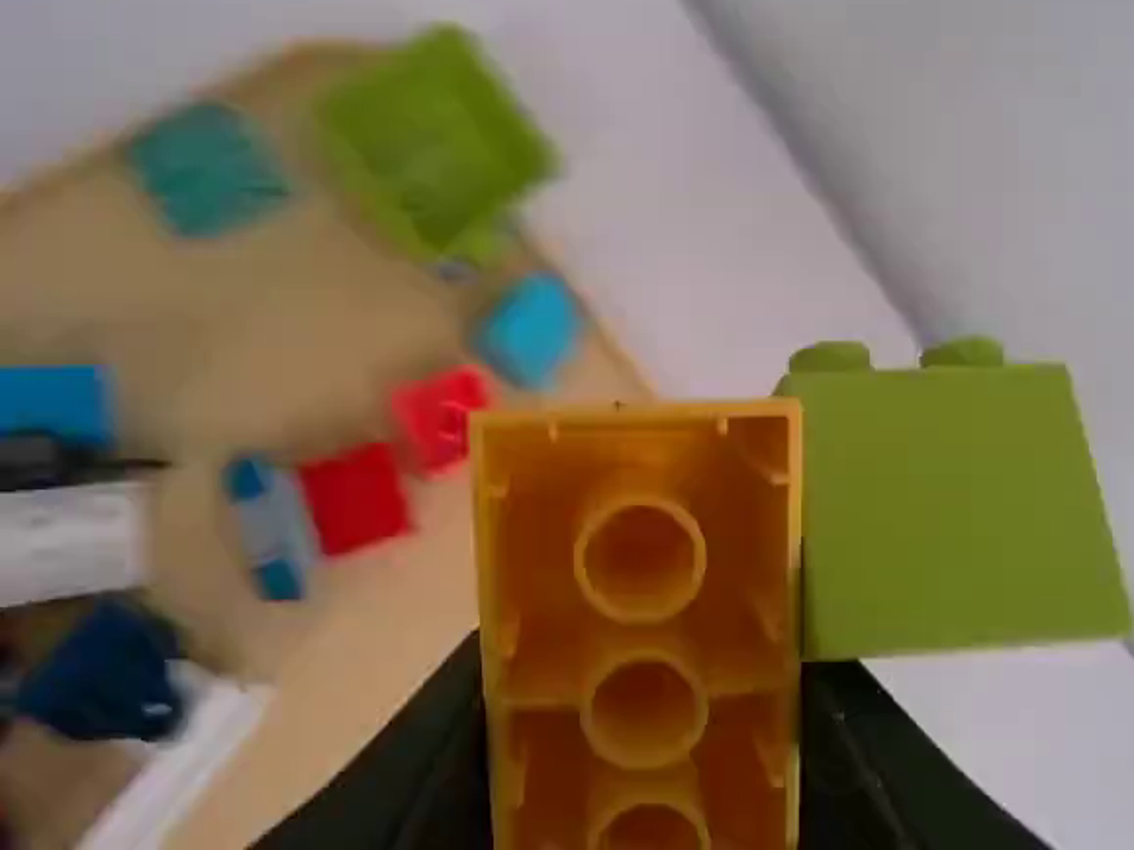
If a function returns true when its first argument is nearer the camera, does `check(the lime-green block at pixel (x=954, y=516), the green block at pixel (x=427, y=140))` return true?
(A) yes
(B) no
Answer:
(A) yes
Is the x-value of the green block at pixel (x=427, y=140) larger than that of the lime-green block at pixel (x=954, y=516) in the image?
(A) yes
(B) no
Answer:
(B) no
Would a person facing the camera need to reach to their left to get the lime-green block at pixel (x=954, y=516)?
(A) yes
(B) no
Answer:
(A) yes
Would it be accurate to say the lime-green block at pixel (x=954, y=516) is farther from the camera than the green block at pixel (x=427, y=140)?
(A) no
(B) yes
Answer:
(A) no
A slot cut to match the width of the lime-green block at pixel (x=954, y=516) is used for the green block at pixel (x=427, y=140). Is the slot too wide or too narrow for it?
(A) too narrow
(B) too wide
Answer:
(A) too narrow
